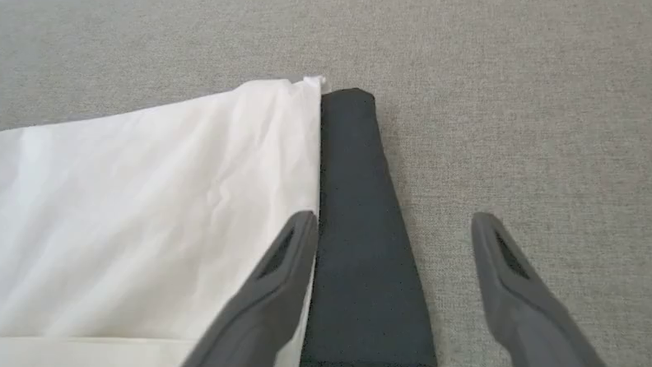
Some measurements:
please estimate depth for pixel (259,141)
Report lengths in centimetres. approximately 23.8 cm
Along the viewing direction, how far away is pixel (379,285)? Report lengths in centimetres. approximately 18.5 cm
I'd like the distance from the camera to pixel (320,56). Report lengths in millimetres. approximately 286 mm
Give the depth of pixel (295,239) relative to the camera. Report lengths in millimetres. approximately 101 mm
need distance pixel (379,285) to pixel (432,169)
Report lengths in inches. approximately 2.7 in
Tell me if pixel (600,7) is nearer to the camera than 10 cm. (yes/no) no
